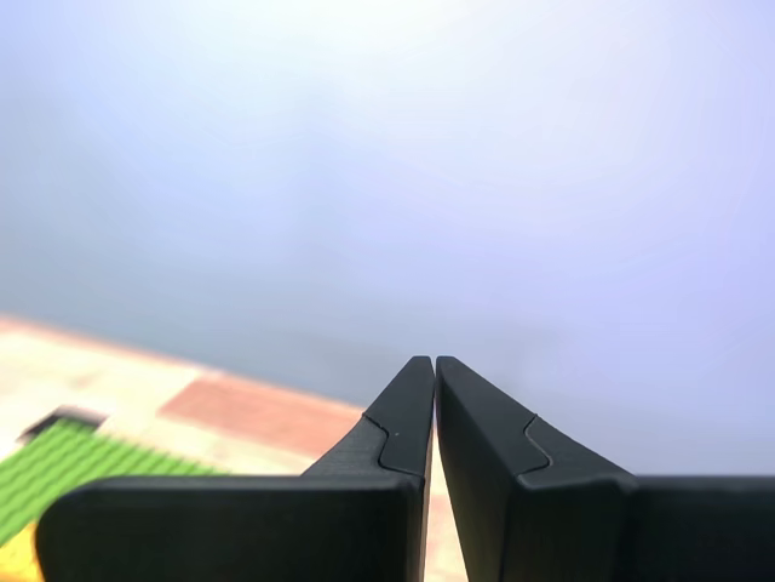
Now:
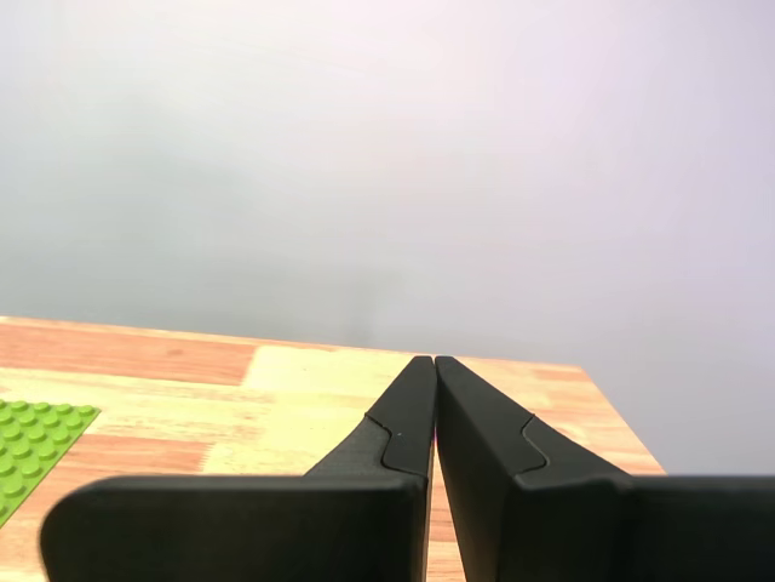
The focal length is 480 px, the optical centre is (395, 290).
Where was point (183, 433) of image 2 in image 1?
hidden
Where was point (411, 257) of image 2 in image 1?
[568, 317]
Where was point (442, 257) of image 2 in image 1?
[602, 320]
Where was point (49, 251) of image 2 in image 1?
[238, 281]
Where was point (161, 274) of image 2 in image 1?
[326, 309]
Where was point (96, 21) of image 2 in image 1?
[296, 89]
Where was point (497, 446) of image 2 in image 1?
on the gripper
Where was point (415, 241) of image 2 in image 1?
[575, 302]
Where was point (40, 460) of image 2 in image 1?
hidden
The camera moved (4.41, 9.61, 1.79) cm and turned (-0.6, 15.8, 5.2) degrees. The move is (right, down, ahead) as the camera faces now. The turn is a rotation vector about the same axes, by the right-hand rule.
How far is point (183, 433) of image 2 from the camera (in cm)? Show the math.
Match in image 1: hidden, so can't triangulate
Depth ≈ 36.8 cm
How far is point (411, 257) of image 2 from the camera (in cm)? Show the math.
Match in image 1: (568, 317)
Lens distortion: small
Corrected for the turn = (568, 317) rotated by (0.6, -15.8, -5.2) degrees = (430, 301)
Parallax in y = 301 - 257 = 44 px
Pixels from centre = 301 - 290 = 11 px
Depth = (focal length * move down - pixels from centre * move ahead) / parallax = (480 * 9.61 - 11 * 1.79) / 44 = (4612.8 - 19.69) / 44 = 4593.11 / 44 = 104.4 cm
